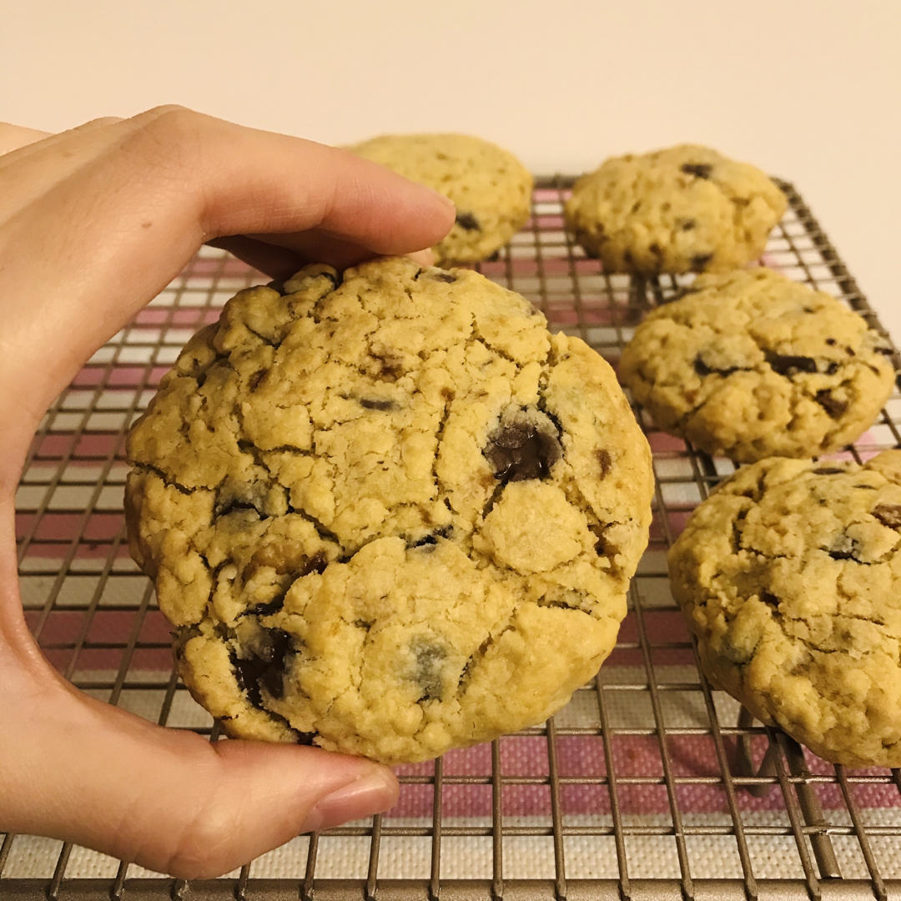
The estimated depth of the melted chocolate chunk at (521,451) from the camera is 20.2 centimeters.
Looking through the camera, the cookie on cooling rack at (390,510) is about 19.8 centimeters away.
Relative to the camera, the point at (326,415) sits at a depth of 20.3 centimeters.
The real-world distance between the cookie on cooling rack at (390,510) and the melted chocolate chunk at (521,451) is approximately 2.4 centimeters.
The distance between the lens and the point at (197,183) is 18.8 centimeters.
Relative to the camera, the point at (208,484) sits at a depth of 20.5 centimeters.
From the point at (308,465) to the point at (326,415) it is 0.9 centimeters.
